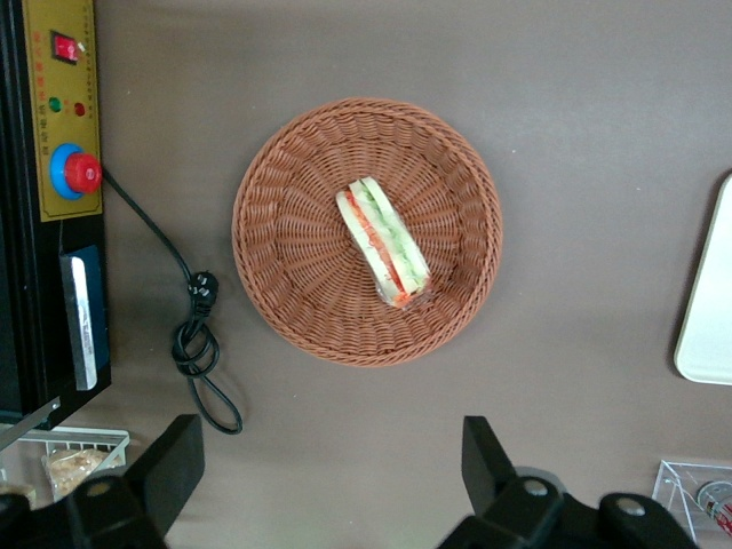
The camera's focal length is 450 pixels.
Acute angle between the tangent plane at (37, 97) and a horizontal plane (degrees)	89
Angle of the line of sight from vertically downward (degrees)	14
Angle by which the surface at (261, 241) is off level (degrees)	58
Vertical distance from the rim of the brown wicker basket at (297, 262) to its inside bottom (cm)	4.4
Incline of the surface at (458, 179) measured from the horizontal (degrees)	61
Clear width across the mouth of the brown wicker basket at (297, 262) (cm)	27.5
